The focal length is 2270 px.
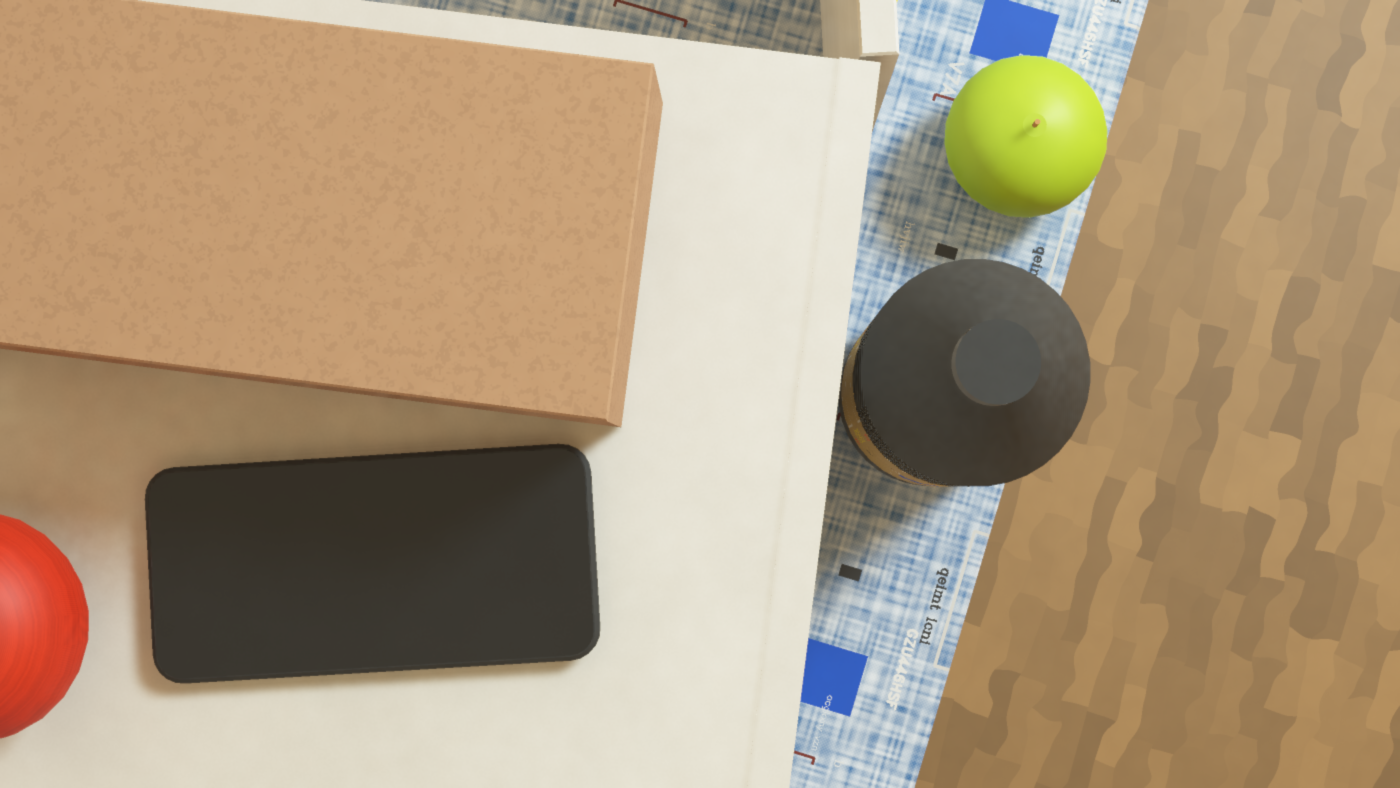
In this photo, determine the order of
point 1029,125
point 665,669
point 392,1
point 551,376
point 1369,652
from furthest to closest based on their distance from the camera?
point 1369,652
point 392,1
point 1029,125
point 665,669
point 551,376

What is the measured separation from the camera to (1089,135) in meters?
1.048

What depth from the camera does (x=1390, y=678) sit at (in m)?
1.849

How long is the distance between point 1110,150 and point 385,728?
1.204m

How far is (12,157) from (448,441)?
177 millimetres

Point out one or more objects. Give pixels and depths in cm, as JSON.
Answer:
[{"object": "phone", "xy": [372, 563], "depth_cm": 79.3}]

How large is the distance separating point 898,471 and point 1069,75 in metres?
0.213

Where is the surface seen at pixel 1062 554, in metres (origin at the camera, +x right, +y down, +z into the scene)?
(0.296, 0.131, 1.858)

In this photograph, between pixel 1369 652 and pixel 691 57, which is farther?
pixel 1369 652

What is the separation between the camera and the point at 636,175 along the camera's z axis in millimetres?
726

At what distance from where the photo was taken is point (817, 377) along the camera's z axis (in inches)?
31.50

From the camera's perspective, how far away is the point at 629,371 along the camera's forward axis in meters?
0.802

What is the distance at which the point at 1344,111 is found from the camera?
6.126 ft

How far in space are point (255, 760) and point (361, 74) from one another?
0.809ft

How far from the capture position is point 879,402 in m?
0.866

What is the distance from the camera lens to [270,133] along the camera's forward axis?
2.393 ft

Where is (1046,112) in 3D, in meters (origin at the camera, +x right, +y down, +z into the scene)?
(0.159, -0.129, 1.041)

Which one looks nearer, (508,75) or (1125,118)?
(508,75)
